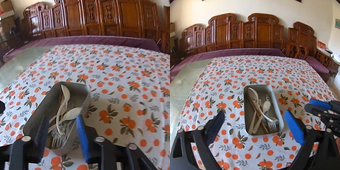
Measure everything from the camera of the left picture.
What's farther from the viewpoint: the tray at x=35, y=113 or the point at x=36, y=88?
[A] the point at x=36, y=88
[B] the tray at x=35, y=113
A
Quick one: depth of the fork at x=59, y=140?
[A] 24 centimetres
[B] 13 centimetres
A
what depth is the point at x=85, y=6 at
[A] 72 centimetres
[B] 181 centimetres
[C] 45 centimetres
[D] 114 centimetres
D
